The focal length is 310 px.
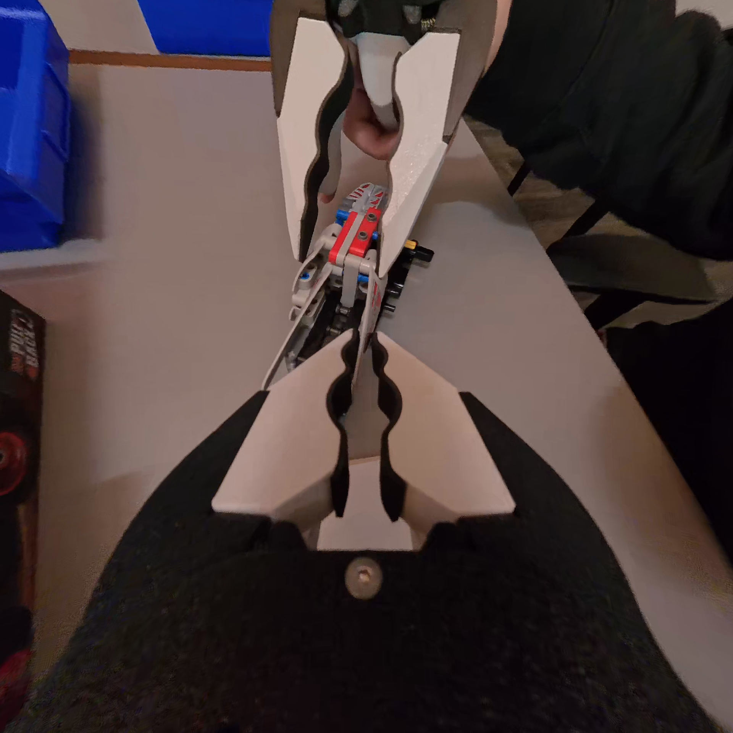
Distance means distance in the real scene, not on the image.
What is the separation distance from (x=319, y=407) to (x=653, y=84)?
32.2 centimetres

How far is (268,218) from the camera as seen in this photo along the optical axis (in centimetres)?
27.6

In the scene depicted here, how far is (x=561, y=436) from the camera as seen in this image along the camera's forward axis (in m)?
0.246

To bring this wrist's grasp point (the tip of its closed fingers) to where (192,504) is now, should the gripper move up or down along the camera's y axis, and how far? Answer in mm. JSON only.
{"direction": "down", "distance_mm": 43}

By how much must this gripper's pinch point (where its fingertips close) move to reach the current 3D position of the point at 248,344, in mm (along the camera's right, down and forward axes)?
(-87, -2, 75)

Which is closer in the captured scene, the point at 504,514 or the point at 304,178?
the point at 504,514

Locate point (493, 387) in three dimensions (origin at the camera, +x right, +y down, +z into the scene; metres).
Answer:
(0.104, 0.017, 0.252)

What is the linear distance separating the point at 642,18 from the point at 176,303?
36.5 cm

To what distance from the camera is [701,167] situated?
0.239m

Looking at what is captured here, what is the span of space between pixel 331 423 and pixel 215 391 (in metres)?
0.157

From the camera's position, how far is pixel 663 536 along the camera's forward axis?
9.05 inches

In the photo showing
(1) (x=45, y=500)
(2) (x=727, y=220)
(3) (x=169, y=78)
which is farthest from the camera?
(3) (x=169, y=78)

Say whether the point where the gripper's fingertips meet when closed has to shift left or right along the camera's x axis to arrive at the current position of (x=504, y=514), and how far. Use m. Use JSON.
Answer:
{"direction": "right", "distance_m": 0.029}

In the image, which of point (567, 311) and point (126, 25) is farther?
point (126, 25)

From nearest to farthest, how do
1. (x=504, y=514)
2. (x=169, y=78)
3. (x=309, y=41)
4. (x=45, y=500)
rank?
(x=504, y=514), (x=309, y=41), (x=45, y=500), (x=169, y=78)

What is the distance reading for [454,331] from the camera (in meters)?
0.266

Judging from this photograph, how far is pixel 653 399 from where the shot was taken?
289 millimetres

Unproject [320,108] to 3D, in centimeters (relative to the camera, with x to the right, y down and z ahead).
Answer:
(-2.1, -11.9, 14.2)

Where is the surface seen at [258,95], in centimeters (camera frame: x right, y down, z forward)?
(-11.9, -29.9, 33.8)

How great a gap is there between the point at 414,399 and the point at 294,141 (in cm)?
13.6

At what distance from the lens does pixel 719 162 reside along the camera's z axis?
234 millimetres

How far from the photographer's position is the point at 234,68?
0.348 m

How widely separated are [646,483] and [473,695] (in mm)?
297

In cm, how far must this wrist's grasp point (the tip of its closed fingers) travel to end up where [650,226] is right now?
32.5

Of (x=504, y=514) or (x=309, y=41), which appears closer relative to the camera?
(x=504, y=514)

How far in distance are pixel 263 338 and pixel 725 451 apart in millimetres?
350

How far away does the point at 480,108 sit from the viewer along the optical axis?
23.3 cm
